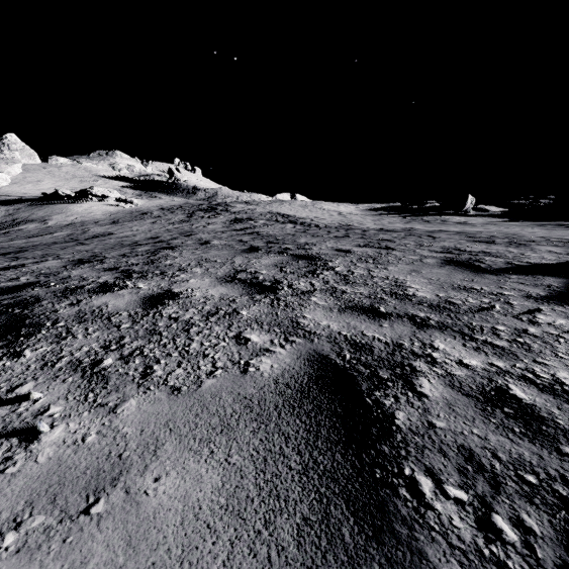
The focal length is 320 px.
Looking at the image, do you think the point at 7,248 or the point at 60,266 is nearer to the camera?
the point at 60,266

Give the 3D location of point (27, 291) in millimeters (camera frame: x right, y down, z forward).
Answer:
(-2795, 69, 3691)

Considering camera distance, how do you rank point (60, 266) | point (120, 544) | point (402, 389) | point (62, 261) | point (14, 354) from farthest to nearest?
1. point (62, 261)
2. point (60, 266)
3. point (14, 354)
4. point (402, 389)
5. point (120, 544)

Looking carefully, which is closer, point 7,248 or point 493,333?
point 493,333

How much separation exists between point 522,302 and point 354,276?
1.80m

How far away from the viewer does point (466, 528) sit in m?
0.88

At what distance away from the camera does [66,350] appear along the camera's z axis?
82.8 inches

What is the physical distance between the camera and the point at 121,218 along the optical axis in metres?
22.7

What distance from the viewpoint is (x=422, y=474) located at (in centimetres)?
106

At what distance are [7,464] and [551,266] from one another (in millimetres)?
5805

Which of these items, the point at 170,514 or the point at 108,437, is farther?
the point at 108,437

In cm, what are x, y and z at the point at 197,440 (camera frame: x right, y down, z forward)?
(-32, 58, 126)

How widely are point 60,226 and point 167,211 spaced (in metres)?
7.95

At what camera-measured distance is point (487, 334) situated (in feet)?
7.15

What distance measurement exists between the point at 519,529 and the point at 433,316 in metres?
1.81

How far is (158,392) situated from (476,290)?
10.3 ft

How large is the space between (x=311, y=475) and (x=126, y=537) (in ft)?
1.76

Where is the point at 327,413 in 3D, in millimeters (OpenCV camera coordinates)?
(188, 546, 1389)

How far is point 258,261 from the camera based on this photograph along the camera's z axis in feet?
17.7

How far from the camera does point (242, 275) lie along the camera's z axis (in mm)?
4290

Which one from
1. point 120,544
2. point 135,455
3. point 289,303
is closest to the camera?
point 120,544

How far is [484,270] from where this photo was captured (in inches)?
168

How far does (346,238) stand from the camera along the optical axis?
980cm
